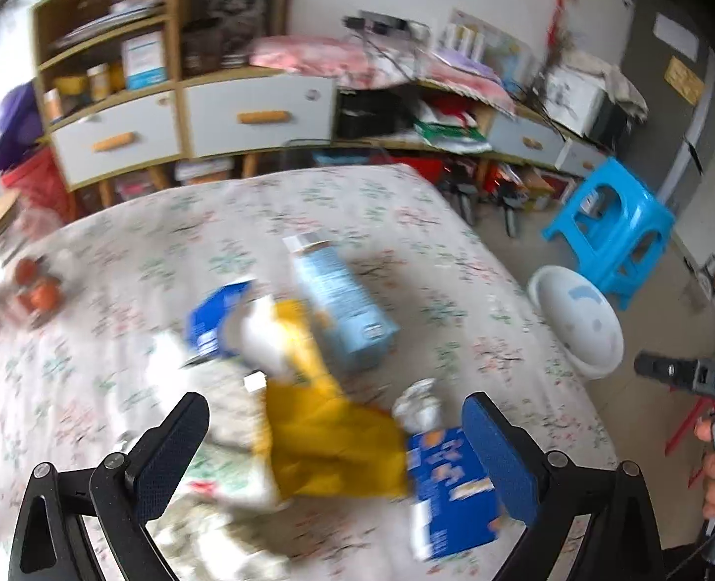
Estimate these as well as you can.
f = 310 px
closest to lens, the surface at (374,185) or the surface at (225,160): The surface at (374,185)
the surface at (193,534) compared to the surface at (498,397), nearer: The surface at (193,534)
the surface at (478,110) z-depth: 0.85 m
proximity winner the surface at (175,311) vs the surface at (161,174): The surface at (175,311)
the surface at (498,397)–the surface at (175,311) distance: 0.29 m
